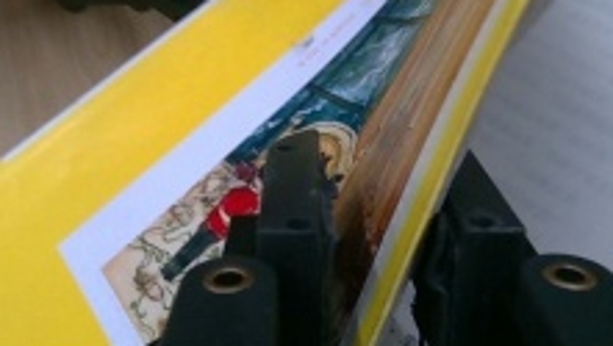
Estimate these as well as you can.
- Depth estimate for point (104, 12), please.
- About 30.0 centimetres from the camera.
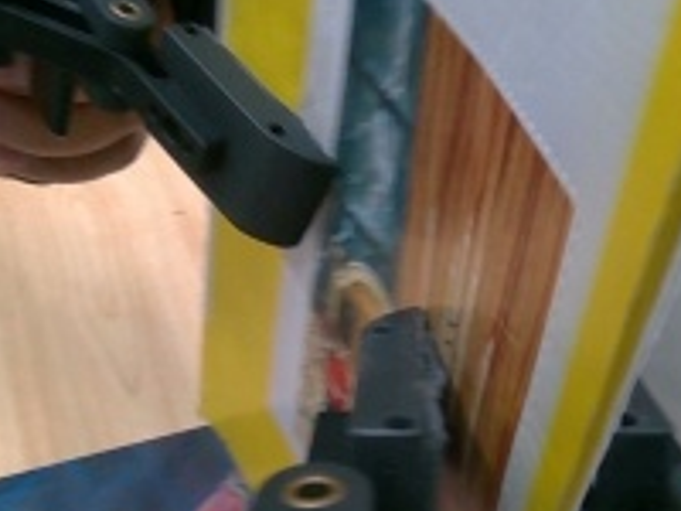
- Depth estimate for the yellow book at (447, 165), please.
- About 11.2 centimetres from the camera.
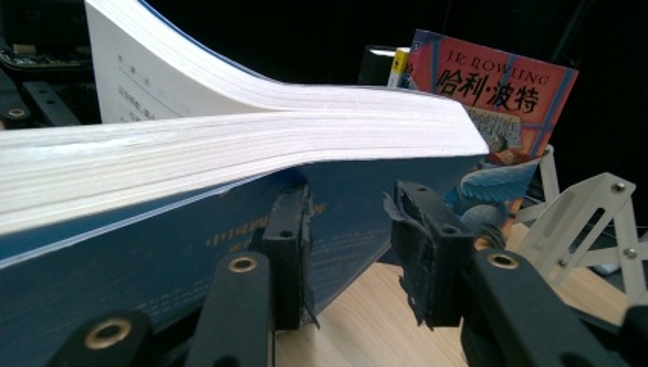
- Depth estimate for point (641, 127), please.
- About 130.6 centimetres from the camera.
